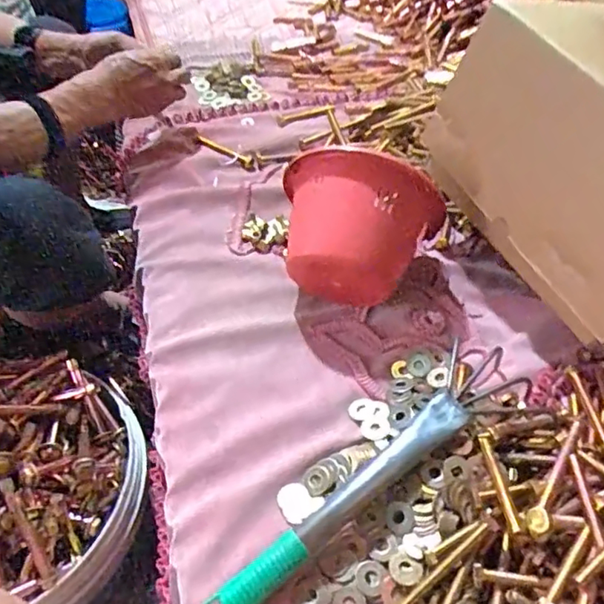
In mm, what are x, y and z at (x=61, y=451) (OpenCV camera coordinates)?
(-257, 160, 592)

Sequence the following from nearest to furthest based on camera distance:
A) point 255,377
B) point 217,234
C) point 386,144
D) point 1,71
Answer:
point 255,377, point 217,234, point 386,144, point 1,71

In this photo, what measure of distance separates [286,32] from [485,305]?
2.802 feet

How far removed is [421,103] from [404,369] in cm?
49.1

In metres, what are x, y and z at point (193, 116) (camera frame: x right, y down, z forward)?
(-0.173, -0.296, 0.881)

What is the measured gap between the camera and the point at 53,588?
1.711 feet

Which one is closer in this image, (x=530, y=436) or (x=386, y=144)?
(x=530, y=436)

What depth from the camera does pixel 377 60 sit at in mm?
1063

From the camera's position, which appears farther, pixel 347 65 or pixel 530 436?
pixel 347 65

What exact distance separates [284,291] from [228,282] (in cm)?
7.0

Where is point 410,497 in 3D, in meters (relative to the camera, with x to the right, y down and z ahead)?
(0.090, 0.163, 0.461)

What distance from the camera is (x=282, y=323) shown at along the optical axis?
602 mm

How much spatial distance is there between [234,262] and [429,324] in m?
0.242

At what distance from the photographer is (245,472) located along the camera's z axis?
19.45 inches

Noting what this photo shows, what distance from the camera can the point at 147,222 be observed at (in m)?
0.726

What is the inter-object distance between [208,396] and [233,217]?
0.266m

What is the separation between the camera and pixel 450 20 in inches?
43.27

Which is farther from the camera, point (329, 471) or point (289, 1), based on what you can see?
point (289, 1)

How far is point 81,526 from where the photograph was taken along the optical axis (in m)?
0.567

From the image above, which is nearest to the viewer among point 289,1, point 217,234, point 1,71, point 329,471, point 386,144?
point 329,471

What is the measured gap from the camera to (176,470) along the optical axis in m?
0.498

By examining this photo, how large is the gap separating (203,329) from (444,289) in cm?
27.8

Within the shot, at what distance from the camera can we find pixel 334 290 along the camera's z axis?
23.76 inches
